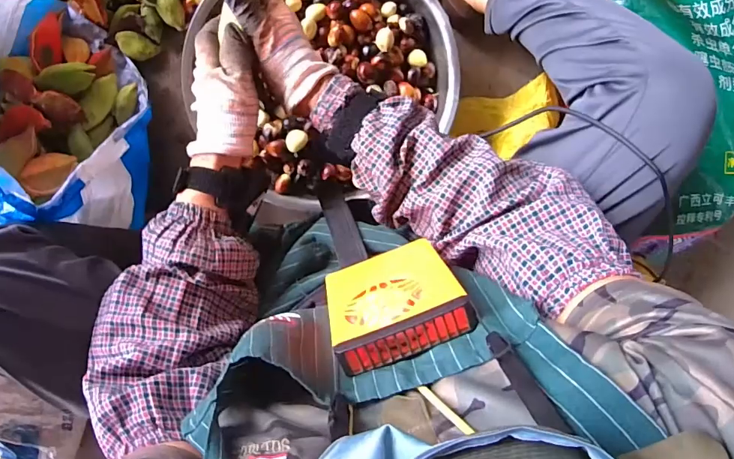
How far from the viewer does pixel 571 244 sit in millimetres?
291

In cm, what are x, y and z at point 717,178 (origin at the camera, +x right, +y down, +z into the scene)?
(49.7, -4.5, 50.9)

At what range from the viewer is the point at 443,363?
0.254m

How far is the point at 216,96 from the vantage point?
13.92 inches

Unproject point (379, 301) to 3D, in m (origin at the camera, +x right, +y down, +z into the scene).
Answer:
(0.009, 0.047, 0.301)

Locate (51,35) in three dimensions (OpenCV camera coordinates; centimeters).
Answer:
(-44.8, -26.1, 49.9)

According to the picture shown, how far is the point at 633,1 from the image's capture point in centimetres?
49.5

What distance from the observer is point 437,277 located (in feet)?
0.989

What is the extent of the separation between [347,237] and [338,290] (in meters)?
0.073

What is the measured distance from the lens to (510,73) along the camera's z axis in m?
0.633

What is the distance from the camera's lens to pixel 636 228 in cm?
38.1

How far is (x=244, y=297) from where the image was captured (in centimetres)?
38.0

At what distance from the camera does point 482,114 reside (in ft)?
2.097
